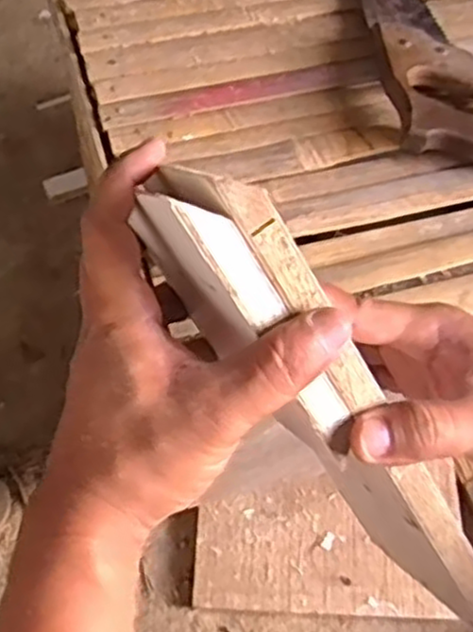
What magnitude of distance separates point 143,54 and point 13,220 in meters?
0.456

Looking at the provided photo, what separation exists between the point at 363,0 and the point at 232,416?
42.5cm

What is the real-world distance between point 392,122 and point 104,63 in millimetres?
211

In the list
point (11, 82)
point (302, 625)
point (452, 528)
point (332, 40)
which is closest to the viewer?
point (452, 528)

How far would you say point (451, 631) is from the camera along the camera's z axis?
74.7 cm

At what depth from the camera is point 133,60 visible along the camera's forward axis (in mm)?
538

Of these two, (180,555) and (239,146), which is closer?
(239,146)

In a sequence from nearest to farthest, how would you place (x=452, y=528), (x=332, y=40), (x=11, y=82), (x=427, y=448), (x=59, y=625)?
(x=59, y=625) < (x=427, y=448) < (x=452, y=528) < (x=332, y=40) < (x=11, y=82)

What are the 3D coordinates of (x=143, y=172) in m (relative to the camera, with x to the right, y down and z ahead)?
(-0.037, -0.056, 0.291)

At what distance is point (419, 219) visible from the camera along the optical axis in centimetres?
49.0

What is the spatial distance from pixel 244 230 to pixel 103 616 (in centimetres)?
13.7

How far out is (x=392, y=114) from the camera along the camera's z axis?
0.519 meters

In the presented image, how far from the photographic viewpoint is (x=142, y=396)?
26.8 centimetres

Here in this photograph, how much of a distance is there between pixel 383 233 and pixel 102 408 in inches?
10.48

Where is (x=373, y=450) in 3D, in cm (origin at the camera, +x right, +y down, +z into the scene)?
(5.2, 5.0, 28.9)

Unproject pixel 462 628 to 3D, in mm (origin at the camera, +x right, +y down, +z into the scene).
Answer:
(216, 297, 745)

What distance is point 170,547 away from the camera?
77.2 centimetres

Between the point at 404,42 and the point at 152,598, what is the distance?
55.8 cm

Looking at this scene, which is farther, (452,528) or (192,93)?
(192,93)

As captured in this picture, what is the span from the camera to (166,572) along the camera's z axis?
76.2 centimetres

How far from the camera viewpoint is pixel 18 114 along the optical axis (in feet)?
3.320

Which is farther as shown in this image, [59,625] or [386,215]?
[386,215]

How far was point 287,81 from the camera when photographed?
1.764 ft
